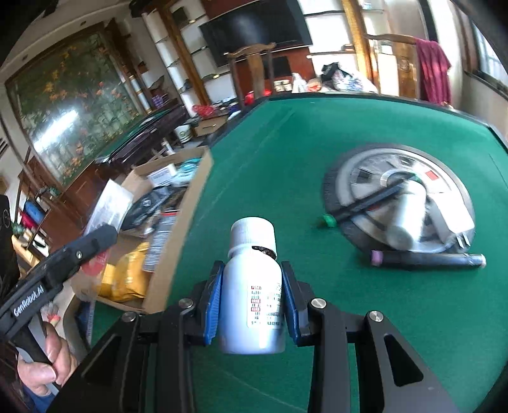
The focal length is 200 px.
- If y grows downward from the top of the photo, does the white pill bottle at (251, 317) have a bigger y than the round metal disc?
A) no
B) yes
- B) yes
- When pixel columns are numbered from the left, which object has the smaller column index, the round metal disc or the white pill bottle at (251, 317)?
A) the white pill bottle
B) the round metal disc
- A) the white pill bottle
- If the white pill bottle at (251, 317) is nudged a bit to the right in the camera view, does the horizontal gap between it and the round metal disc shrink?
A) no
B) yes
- B) yes
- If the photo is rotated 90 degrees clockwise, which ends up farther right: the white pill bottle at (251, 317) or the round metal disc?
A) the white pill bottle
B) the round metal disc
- B) the round metal disc
